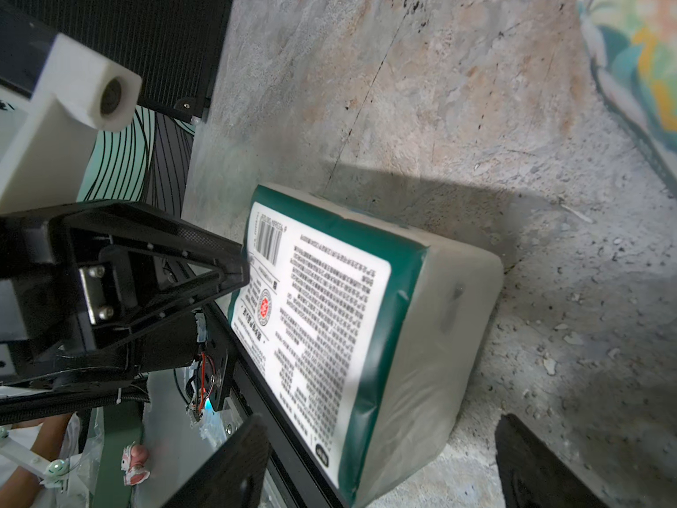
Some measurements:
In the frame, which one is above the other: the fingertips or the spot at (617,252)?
The spot at (617,252) appears above the fingertips in the frame.
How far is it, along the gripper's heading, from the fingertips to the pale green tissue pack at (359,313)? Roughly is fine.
Around 1 in to go.
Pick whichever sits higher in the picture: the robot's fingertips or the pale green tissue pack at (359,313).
The pale green tissue pack at (359,313) is higher in the picture.
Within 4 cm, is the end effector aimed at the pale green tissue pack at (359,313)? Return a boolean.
true
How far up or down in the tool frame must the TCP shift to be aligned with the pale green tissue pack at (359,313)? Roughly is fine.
Move the gripper 1 in up.
